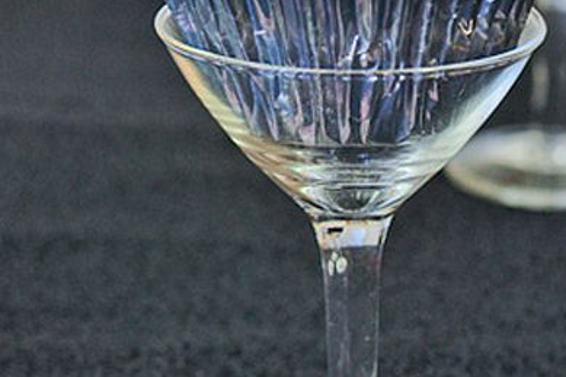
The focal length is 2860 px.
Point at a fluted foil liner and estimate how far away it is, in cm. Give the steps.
Pixel: (349, 6)
Opposite edges: (166, 3), (530, 6)
Span in pixels = sqrt((530 - 166)^2 + (6 - 3)^2) = 364 px
Actual span ≈ 6.7 cm
Depth = focal length * actual span / span in pixels = 2860 * 6.7 / 364 = 52.6 cm
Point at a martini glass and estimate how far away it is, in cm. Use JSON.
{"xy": [352, 217], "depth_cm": 55.9}
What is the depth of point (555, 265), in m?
0.723
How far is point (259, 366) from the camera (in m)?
0.649
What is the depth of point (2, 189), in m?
0.749
